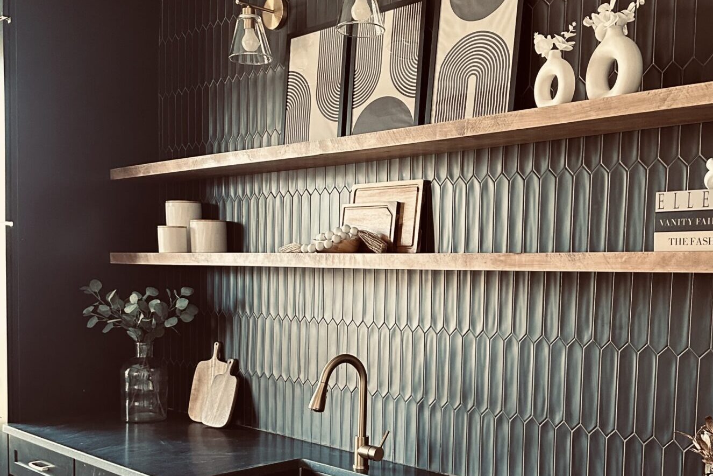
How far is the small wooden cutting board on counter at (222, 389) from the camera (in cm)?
315.4
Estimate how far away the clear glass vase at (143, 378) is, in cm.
319.1
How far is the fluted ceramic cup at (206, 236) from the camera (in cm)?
311.1
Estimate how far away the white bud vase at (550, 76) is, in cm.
203.1
